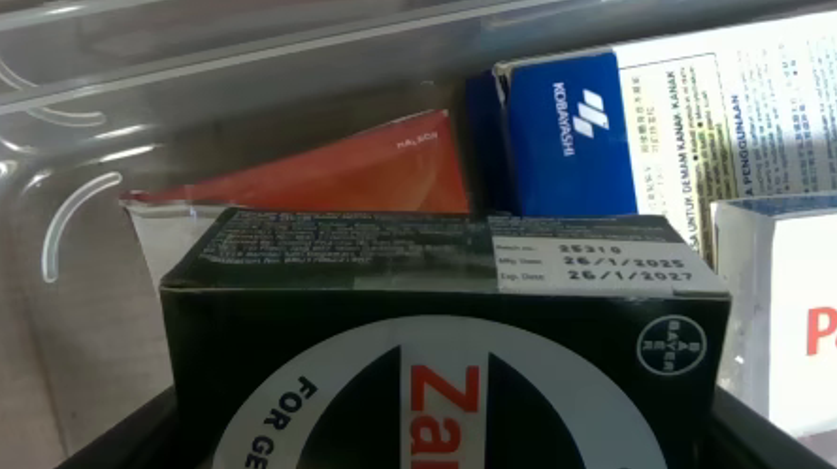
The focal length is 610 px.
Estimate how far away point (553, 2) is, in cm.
17.2
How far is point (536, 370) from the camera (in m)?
0.068
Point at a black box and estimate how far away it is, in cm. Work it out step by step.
Location: (443, 364)
Opposite edges: (174, 362), (717, 362)
Apparent size = 717 - 174 = 543 px
True size ≈ 6.0 cm
Distance from the camera = focal length * true size / apparent size = 610 * 6.0 / 543 = 6.7 cm
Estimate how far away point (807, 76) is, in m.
0.160
